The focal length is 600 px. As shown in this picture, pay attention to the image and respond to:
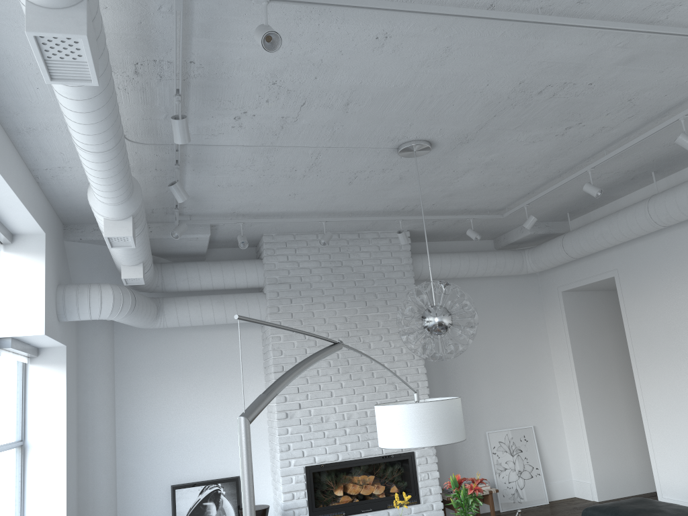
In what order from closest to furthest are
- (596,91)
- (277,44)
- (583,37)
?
(277,44), (583,37), (596,91)

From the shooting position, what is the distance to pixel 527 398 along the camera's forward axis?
7316mm

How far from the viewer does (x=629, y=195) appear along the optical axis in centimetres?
618

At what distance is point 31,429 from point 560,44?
4958mm

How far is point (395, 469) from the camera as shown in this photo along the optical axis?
6098 mm

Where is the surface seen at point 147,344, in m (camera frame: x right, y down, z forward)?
(-2.07, 0.91, 6.28)

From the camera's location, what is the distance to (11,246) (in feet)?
14.6

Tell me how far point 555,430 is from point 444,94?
207 inches

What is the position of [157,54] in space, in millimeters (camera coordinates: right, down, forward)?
(-902, -984, 2884)

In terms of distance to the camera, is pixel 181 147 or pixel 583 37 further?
pixel 181 147

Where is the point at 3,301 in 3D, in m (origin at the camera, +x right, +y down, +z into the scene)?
(-2.49, 0.32, 4.36)

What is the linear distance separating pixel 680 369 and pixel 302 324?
3678mm

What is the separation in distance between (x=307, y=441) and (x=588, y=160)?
370cm

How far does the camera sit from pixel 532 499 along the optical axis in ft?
22.7

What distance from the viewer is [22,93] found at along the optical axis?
3103 mm

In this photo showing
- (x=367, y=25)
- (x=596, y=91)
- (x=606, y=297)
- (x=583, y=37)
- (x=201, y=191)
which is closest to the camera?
(x=367, y=25)

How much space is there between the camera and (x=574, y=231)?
644 cm

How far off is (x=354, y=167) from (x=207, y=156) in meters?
1.14

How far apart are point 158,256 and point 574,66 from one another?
4.47m

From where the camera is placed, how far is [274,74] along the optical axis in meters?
3.17

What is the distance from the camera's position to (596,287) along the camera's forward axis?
721cm

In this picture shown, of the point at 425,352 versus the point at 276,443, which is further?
the point at 276,443

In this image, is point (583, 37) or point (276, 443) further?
point (276, 443)
